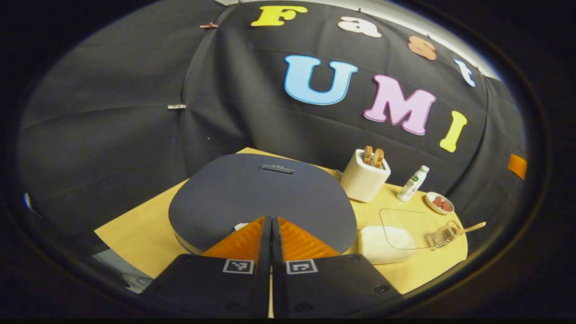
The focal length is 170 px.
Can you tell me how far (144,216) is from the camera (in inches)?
12.64

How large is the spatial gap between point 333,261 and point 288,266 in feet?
0.076

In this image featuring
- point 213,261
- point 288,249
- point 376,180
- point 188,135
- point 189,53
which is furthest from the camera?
point 188,135

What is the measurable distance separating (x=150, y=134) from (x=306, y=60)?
2.960 ft

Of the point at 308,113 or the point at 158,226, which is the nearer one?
the point at 158,226

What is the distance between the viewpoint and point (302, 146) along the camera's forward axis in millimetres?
832

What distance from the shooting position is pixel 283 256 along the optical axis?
8.5 centimetres

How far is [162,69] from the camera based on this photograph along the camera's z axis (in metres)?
0.552

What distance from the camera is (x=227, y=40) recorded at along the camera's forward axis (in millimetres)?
614

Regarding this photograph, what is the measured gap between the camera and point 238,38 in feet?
2.008

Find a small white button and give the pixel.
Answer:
[240,226]

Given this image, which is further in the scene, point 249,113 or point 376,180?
point 249,113

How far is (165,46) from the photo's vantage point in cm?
47.5

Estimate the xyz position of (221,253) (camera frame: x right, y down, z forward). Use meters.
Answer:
(-0.038, 0.063, 0.082)

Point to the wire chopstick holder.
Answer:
(443, 234)

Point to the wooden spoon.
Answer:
(470, 227)

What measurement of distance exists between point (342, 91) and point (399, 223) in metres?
0.670

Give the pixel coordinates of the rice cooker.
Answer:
(260, 198)

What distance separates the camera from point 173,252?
0.871ft

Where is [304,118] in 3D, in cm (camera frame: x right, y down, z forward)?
(8.1, -23.0, 77.3)

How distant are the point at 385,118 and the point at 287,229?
0.787 m
